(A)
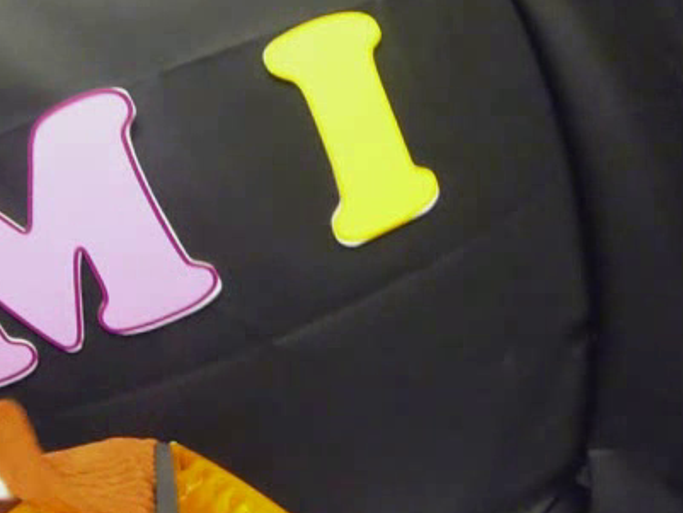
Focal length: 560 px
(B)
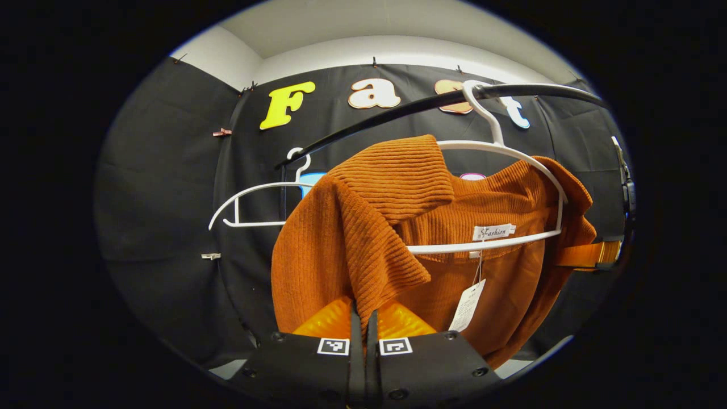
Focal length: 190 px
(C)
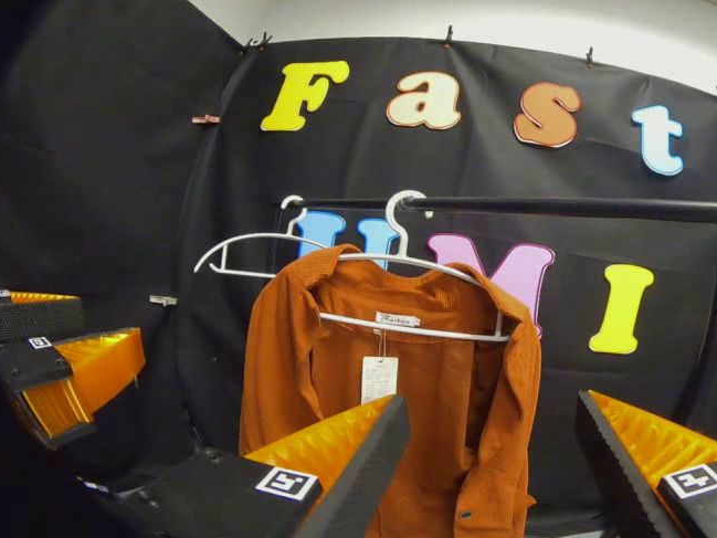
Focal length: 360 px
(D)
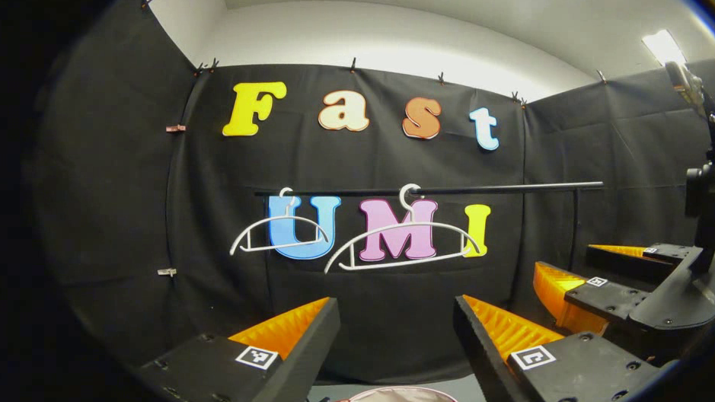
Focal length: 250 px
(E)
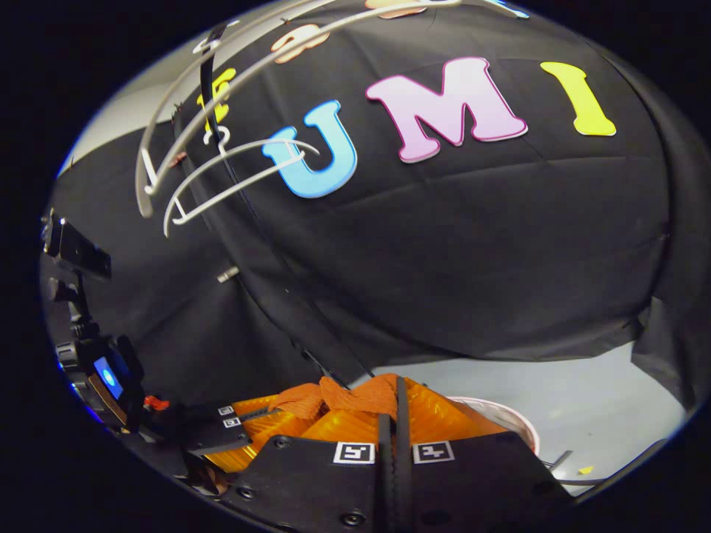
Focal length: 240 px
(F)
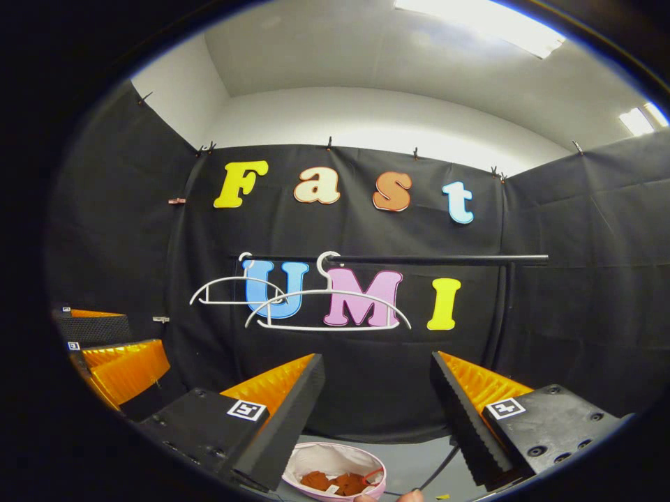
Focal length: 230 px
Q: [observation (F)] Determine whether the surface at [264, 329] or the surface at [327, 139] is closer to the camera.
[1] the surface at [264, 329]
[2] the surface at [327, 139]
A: [1]
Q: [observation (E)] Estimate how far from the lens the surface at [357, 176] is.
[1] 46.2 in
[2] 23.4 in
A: [2]
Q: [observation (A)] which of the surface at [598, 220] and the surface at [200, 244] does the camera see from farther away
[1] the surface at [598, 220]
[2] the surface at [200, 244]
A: [1]
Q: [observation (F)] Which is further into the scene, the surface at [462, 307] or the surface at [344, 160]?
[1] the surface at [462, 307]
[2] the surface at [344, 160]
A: [2]
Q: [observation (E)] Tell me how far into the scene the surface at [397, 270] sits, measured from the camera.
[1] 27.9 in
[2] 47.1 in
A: [1]
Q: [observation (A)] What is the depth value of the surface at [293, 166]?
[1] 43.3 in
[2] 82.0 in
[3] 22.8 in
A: [3]
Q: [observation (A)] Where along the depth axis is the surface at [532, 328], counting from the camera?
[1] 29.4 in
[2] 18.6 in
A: [1]
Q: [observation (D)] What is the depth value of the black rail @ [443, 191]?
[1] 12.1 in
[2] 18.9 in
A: [2]
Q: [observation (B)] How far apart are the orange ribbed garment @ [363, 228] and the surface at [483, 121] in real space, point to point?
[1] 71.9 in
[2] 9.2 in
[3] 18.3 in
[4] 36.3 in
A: [4]
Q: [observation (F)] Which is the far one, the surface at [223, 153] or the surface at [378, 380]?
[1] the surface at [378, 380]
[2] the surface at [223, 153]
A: [2]
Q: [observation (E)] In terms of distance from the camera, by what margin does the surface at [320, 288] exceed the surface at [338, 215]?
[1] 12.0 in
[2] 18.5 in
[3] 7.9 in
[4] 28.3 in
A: [3]
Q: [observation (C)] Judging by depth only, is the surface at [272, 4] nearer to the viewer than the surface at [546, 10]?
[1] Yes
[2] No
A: [2]
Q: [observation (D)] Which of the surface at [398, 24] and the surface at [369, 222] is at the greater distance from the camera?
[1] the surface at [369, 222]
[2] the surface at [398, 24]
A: [2]
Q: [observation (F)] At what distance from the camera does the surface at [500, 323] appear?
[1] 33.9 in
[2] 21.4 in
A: [1]
